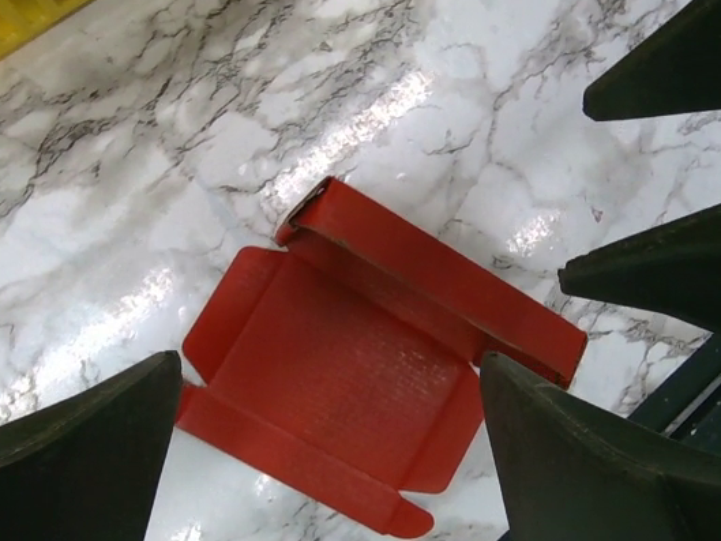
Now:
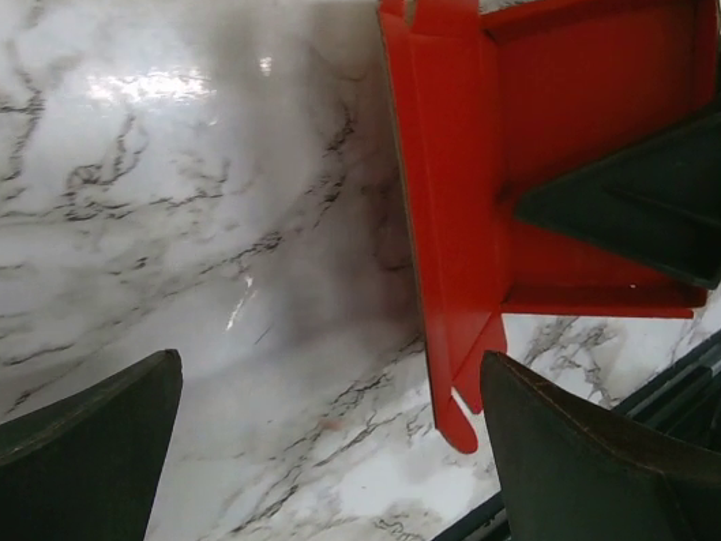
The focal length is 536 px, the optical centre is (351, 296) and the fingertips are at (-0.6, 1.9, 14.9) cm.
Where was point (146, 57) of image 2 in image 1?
[75, 325]
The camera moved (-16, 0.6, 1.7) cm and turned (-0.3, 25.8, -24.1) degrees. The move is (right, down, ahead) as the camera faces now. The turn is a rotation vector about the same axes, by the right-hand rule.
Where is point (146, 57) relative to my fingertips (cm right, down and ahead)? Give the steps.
Same point in image 1: (75, 325)
Lens distortion: small
Corrected for the turn = (75, 325) rotated by (0.3, -25.8, 24.1) degrees = (-330, 99)
Disparity in x = -330 - 146 = -476 px
Pixels from centre = -330 - 351 = -681 px
Depth = (focal length · move right - pixels from centre · move ahead) / disparity = (536 · (-16) - (-681) · 1.7) / (-476) = (-8576 - (-1157.7)) / (-476) = -7418.3 / (-476) = 15.6 cm
Right of the camera = (x - centre x) · depth / focal length = (146 - 351) · 15.6 / 536 = -6.0 cm
Down from the camera = (y - centre y) · depth / focal length = (57 - 296) · 15.6 / 536 = -7.0 cm
From the fingertips = (right, down, depth) - fingertips = (-6.0, -7.0, 15.6) - (-0.6, 1.9, 14.9) = (-5.4, -8.9, 0.7) cm
Between the fingers? no
